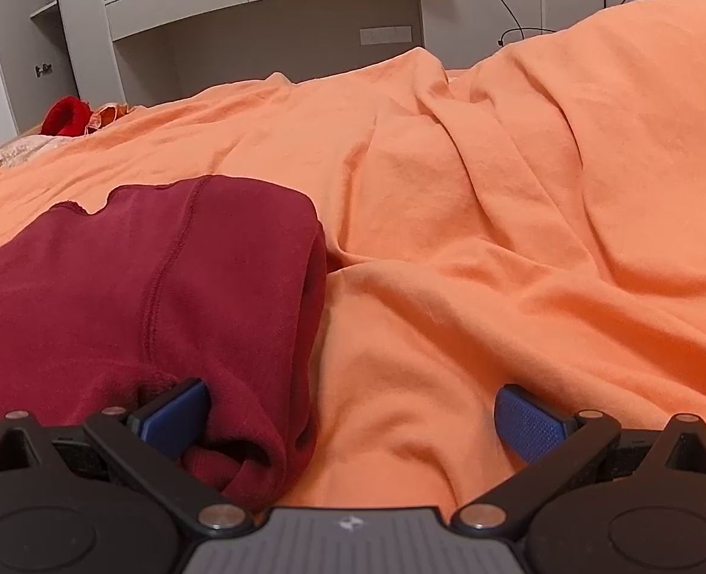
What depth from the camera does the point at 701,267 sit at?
173 mm

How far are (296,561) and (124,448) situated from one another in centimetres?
4.2

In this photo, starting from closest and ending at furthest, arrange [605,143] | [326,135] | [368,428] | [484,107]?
[368,428] < [605,143] < [484,107] < [326,135]

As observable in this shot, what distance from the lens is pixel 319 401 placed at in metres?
0.172

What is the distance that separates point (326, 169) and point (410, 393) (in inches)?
8.24

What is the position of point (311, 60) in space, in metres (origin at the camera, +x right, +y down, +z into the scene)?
(-0.219, -1.201, 2.134)

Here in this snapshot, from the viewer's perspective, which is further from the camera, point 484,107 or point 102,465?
point 484,107

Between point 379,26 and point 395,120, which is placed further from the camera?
point 379,26

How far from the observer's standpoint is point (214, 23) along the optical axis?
2026 millimetres

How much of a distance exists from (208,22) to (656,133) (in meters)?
2.424

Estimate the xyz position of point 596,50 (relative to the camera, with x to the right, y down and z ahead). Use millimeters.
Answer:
(234, -228, 337)

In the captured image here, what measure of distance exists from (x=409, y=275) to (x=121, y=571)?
0.175 m

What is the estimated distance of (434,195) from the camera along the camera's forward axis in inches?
11.44

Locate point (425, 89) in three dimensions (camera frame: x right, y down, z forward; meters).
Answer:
(0.068, -0.186, 0.386)

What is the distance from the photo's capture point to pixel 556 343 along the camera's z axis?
17.6cm

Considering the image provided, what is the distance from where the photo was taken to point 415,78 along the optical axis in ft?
1.446

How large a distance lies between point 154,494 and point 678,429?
103mm

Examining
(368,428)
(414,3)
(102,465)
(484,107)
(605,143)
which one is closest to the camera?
(102,465)

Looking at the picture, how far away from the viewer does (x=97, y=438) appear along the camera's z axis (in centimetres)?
7.4

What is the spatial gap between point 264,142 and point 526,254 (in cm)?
29.8

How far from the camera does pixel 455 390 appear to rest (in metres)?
0.161

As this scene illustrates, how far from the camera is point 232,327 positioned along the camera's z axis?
0.173 meters
